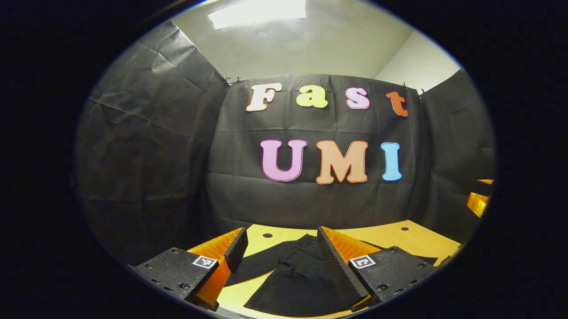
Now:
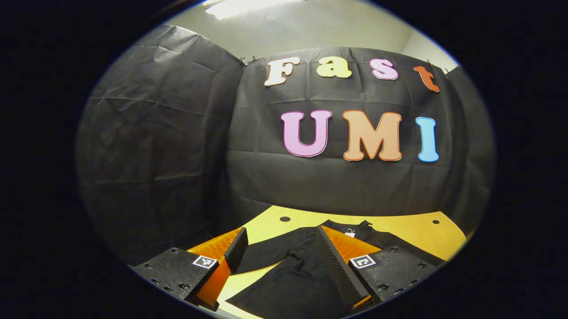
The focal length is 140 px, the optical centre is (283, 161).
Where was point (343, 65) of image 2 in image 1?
[321, 95]
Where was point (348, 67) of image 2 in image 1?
[325, 96]
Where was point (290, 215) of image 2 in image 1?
[272, 232]
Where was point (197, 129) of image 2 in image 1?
[183, 151]
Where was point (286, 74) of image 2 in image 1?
[268, 101]
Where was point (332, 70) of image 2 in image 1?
[310, 99]
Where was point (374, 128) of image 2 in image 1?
[343, 156]
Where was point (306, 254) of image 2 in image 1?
[295, 262]
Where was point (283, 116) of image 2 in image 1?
[262, 143]
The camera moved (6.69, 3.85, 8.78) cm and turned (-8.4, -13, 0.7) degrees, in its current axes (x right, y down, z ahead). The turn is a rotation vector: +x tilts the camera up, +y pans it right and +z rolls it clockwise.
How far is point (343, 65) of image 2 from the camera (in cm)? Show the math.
Match in image 1: (321, 95)
Lens distortion: too large to triangulate
Estimated depth: about 64.6 cm
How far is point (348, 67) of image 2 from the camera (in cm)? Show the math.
Match in image 1: (325, 96)
Lens distortion: too large to triangulate
Estimated depth: about 63.4 cm
